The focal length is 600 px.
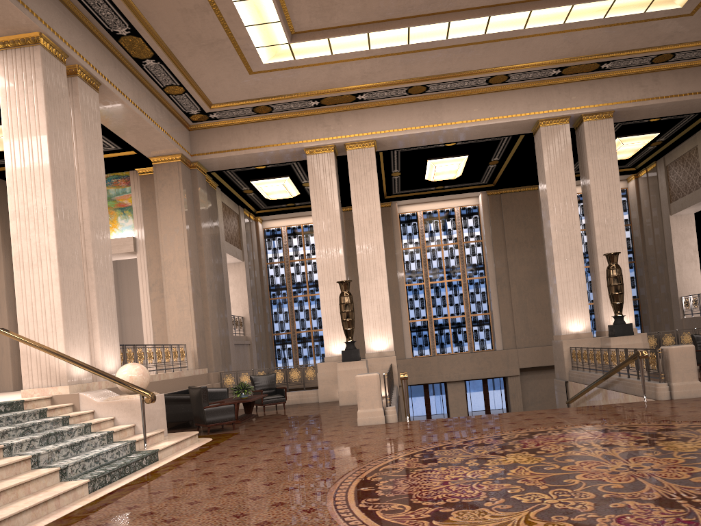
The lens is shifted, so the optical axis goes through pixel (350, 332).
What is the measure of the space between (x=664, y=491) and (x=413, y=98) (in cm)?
1248

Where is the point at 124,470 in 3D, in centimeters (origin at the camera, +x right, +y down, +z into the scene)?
(-264, 161, 703)

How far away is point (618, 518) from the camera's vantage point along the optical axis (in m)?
3.89

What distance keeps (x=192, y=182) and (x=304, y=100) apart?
11.7ft

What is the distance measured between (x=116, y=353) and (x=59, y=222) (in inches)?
97.3

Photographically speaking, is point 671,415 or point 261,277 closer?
point 671,415

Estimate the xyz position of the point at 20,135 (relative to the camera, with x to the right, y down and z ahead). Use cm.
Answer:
(-492, -294, 899)

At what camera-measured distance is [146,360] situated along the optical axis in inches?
475

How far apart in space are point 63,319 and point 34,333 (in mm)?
480

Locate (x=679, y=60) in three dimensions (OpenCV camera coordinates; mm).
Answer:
(7702, -6358, 14122)

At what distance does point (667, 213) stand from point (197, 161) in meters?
14.5

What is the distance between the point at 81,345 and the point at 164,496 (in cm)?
449

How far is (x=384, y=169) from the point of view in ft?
59.5

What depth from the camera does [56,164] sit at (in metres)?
9.12

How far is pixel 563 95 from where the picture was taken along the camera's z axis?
1451 centimetres

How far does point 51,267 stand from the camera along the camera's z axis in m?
8.91

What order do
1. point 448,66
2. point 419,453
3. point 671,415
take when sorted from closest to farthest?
point 419,453
point 671,415
point 448,66

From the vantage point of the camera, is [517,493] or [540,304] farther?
[540,304]

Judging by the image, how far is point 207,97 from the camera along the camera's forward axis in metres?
13.9

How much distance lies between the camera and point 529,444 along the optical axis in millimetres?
6736

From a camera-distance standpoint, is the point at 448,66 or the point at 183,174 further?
the point at 183,174

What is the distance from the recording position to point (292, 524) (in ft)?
14.4

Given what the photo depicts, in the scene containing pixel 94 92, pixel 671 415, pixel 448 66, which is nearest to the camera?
pixel 671 415
